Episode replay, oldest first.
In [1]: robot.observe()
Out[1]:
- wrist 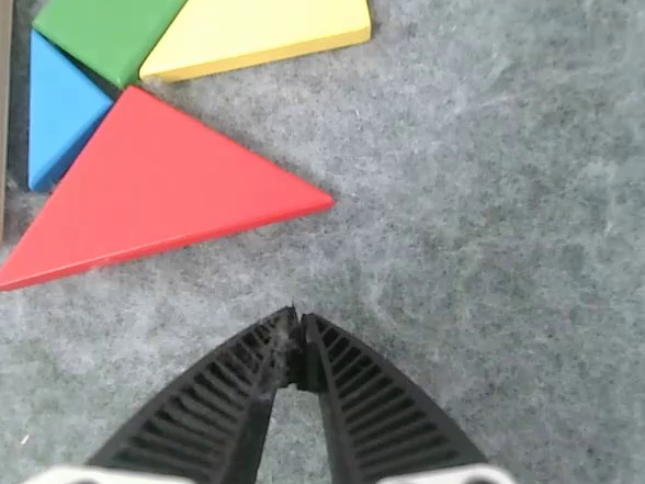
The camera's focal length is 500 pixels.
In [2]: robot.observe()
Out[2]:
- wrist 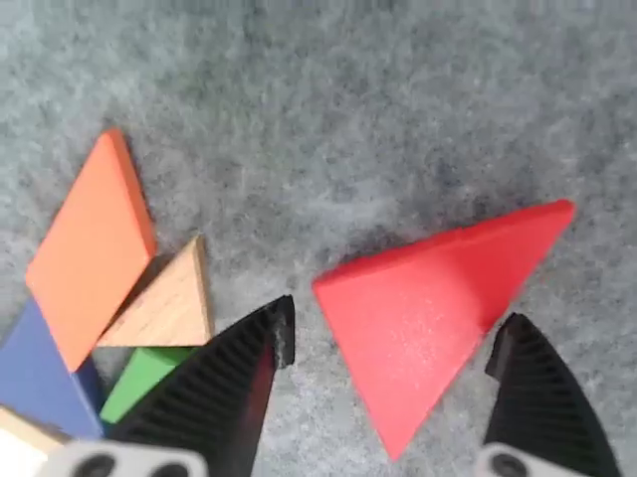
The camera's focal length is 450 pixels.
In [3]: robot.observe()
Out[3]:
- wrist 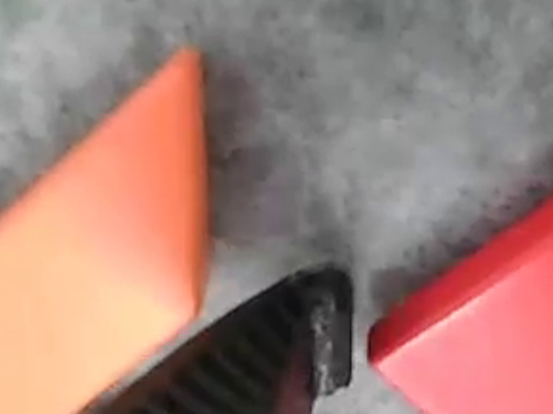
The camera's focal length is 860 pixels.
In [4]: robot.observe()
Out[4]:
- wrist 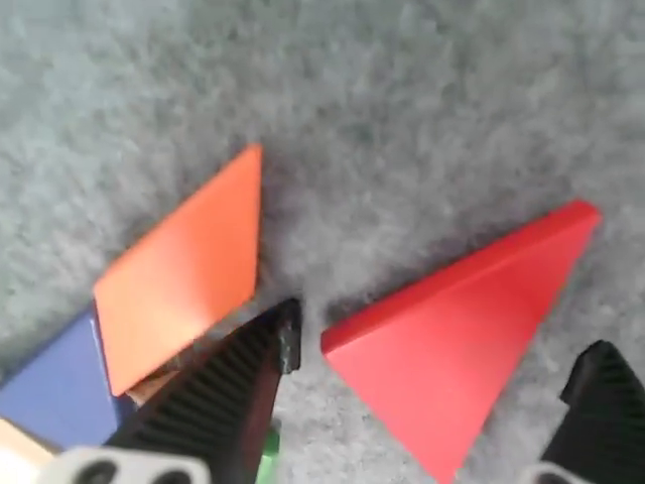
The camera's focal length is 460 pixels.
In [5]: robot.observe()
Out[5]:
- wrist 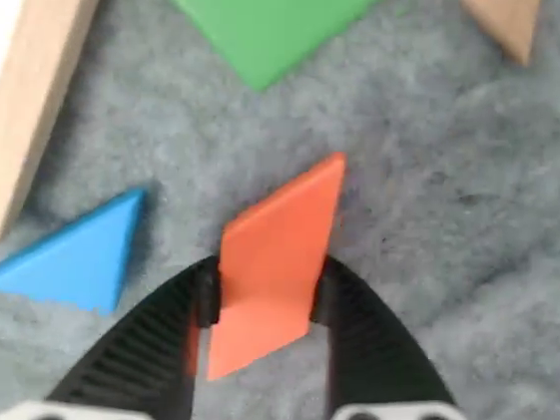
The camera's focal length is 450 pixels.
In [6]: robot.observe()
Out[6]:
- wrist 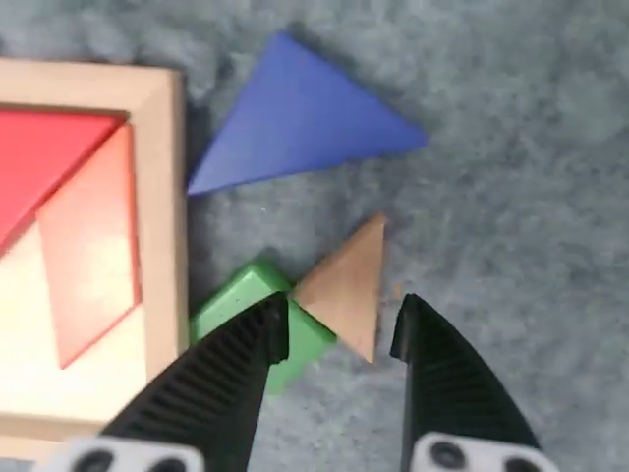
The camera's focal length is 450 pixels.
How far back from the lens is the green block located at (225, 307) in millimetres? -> 136 millimeters
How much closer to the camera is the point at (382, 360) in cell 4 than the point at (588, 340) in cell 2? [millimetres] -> 21 millimeters
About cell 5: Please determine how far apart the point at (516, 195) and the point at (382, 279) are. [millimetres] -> 39 millimeters
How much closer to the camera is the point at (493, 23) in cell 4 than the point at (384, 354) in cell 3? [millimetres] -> 36 millimeters
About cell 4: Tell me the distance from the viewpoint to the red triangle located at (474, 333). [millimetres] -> 106 millimeters
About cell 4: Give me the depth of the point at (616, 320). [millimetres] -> 113 millimeters
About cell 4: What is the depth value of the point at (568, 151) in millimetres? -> 91 millimeters
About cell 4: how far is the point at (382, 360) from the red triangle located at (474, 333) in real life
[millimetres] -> 22 millimeters
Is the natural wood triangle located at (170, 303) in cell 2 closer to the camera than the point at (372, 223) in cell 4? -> no
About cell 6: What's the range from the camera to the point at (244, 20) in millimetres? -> 113 millimeters
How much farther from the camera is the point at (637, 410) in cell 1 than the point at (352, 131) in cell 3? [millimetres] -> 20 millimeters
